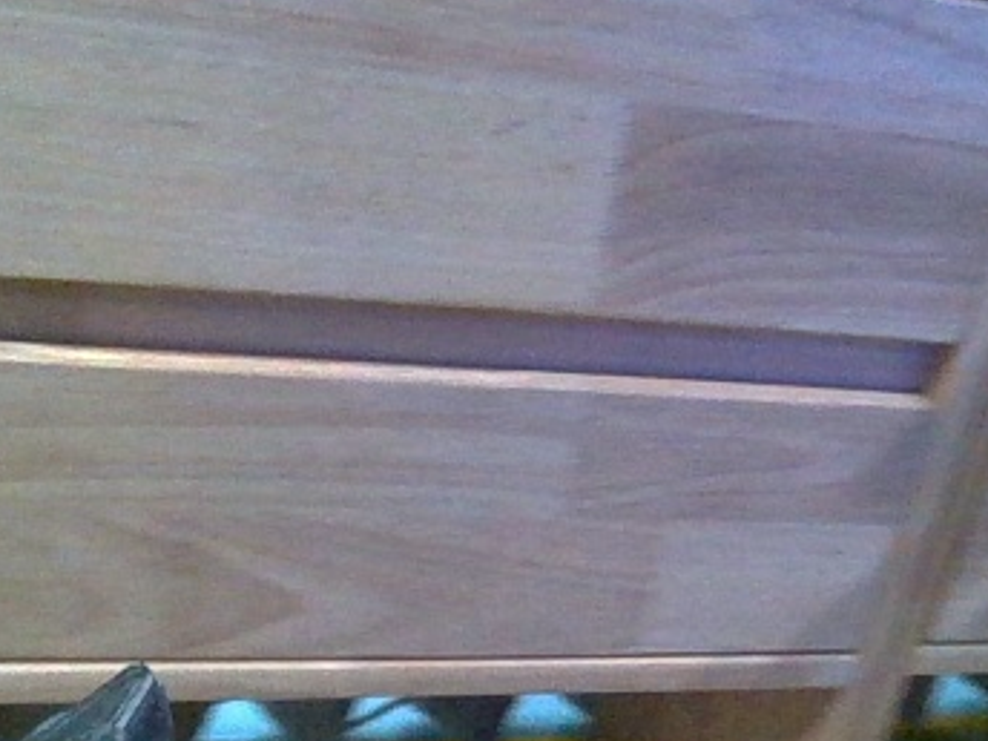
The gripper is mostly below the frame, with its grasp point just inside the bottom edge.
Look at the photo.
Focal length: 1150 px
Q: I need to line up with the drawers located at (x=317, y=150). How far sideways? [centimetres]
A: Approximately 7.4 centimetres to the left.
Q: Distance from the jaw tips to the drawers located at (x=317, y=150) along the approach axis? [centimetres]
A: Estimated 29.8 centimetres.
